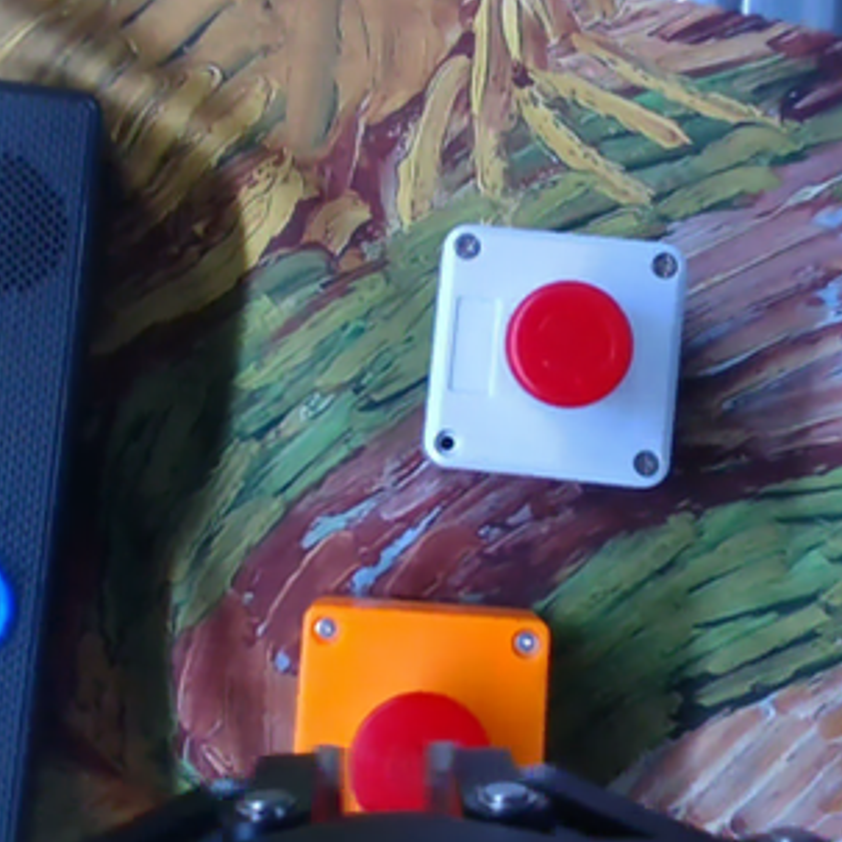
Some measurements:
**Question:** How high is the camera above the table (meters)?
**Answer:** roughly 0.425 metres

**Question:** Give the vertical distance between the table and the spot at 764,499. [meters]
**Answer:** roughly 0.000 metres

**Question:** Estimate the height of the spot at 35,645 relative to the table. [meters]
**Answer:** roughly 0.049 metres

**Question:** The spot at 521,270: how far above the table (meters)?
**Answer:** roughly 0.067 metres

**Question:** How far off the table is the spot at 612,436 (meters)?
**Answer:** roughly 0.067 metres

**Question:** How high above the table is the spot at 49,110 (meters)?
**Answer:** roughly 0.053 metres

